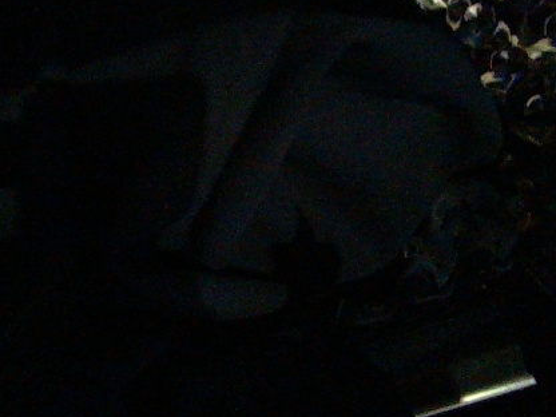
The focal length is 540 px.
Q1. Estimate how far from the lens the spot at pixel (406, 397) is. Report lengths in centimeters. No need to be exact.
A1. Around 21 cm.

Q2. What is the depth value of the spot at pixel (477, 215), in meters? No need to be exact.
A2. Around 0.26 m.

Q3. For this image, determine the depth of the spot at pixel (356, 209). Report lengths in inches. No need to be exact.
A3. Around 9 in.

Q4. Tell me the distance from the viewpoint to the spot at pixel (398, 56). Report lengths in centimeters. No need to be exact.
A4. Around 20 cm.

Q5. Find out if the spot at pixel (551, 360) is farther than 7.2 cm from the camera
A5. Yes.

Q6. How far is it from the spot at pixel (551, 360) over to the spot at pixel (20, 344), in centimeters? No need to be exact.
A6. Around 9 cm.

